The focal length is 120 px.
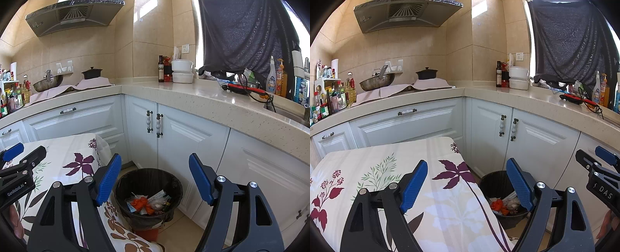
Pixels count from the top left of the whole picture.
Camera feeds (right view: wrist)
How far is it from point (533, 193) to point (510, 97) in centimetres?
49.6

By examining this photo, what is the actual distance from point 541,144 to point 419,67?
1.21m

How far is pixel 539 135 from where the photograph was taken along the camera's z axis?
44.5cm

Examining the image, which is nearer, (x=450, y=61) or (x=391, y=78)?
(x=391, y=78)

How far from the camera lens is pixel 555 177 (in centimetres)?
39.3

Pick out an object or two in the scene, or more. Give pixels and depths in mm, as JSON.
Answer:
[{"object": "floral cloth", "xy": [387, 168], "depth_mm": 295}, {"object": "wok", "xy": [377, 81], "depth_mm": 581}]

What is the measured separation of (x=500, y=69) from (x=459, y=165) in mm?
865

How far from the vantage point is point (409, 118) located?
65.1 cm

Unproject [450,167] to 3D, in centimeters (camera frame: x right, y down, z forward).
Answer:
(-4.6, 10.7, 32.4)

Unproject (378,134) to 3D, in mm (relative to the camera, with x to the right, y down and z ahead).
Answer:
(-519, 28, 557)

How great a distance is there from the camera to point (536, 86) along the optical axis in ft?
2.79

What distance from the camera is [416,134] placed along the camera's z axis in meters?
0.71

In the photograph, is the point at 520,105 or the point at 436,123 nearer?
the point at 520,105

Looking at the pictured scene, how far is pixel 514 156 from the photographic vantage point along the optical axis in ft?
1.92

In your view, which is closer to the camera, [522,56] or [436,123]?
[436,123]

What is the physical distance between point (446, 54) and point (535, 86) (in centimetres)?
98.6

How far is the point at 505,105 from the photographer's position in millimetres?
555

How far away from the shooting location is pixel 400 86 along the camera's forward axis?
2.020 ft
